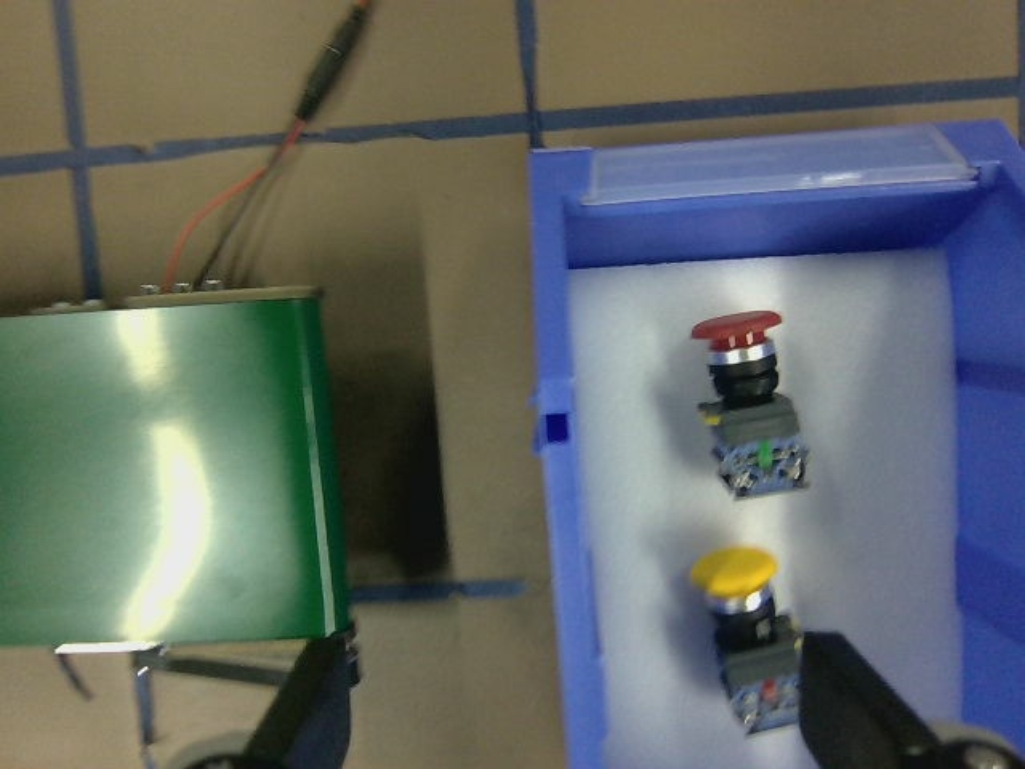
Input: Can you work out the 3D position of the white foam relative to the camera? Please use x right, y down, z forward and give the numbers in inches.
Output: 6.5, 3.0, 13.9
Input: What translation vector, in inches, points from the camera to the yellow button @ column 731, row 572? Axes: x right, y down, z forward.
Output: 3.8, 3.3, 13.0
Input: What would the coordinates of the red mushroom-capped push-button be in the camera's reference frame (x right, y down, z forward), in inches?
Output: 3.7, -0.9, 12.3
